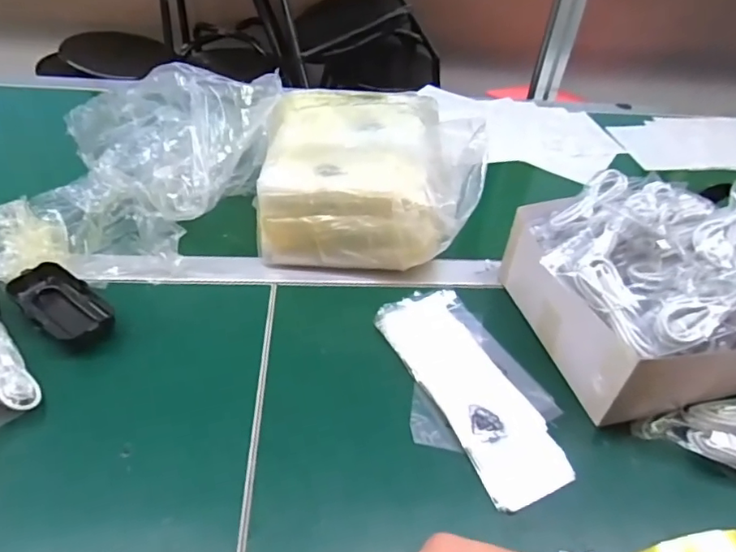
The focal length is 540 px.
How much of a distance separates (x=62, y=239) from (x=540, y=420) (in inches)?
19.61

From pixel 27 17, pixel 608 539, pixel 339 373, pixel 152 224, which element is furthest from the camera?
pixel 27 17

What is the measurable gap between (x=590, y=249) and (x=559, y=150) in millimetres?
395

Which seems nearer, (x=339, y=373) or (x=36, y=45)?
(x=339, y=373)

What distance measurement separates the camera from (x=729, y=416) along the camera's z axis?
45.5cm

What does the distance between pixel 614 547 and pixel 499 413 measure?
12.5 cm

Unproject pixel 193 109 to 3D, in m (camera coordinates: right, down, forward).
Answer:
(-0.173, -0.167, 0.542)

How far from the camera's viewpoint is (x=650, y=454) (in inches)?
17.72

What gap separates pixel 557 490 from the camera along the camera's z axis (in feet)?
1.382

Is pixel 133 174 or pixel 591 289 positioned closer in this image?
pixel 591 289

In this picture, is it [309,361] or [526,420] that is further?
[309,361]

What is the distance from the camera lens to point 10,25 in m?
2.028

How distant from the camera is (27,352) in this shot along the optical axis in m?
0.478

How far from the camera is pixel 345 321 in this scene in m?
0.540

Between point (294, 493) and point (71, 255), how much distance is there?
0.343 meters

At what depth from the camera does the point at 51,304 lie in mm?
549

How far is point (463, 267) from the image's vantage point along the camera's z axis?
619mm

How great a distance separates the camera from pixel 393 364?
50.4 cm

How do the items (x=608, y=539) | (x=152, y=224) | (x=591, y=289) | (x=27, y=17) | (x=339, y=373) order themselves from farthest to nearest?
(x=27, y=17), (x=152, y=224), (x=339, y=373), (x=591, y=289), (x=608, y=539)

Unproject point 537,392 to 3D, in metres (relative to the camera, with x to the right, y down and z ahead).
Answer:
(0.156, 0.107, 0.499)

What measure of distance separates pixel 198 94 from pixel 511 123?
52.5 centimetres

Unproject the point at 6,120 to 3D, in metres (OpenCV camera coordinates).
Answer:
(-1.421, -0.612, 2.152)

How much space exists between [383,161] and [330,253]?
111 mm
